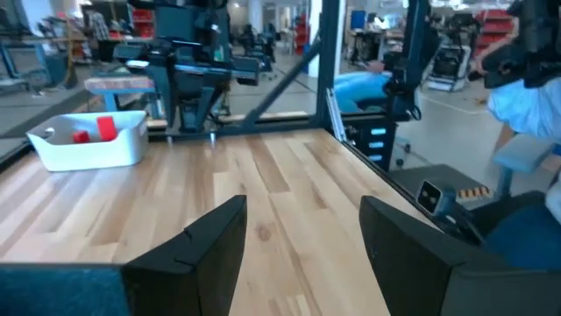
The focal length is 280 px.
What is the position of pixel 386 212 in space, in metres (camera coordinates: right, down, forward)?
(0.033, 0.016, 0.089)

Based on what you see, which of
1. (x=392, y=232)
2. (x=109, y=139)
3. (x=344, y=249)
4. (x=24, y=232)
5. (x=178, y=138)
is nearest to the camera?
(x=392, y=232)

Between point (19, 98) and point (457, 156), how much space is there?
5851mm

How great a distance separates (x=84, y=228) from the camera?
16.16 inches

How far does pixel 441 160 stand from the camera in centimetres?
269.8

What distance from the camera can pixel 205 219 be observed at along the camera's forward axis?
0.266 ft

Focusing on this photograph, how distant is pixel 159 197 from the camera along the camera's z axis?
1.595 feet

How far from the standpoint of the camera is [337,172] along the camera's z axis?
0.57 m

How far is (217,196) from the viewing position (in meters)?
0.49

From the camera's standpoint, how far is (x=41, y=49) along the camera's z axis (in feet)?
14.62

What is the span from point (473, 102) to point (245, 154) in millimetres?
5119

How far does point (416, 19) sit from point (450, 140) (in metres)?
2.81

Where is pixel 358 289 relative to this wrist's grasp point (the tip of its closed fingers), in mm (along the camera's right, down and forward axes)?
(76, 126, 210)

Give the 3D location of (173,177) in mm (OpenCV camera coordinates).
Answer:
(-211, 33, 551)

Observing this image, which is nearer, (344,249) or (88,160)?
(344,249)

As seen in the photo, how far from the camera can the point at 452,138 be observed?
3213 mm

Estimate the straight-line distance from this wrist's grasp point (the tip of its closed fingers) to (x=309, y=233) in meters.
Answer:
0.31

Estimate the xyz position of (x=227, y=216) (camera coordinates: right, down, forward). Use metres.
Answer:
(-0.016, 0.017, 0.084)

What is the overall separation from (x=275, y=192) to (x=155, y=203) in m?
0.20

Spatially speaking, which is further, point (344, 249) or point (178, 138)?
point (178, 138)

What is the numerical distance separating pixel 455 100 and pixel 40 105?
6.25 m

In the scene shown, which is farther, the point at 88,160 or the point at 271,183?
the point at 88,160

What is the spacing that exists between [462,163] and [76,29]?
567.7cm

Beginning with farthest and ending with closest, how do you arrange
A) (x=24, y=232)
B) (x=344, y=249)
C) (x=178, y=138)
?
(x=178, y=138), (x=24, y=232), (x=344, y=249)

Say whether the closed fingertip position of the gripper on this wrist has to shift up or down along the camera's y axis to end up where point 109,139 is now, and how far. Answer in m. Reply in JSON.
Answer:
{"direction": "up", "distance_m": 0.065}

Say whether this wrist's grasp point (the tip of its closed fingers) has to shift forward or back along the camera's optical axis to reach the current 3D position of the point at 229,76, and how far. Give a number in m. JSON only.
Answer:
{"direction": "forward", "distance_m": 0.262}

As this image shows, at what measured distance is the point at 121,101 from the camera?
5.407 ft
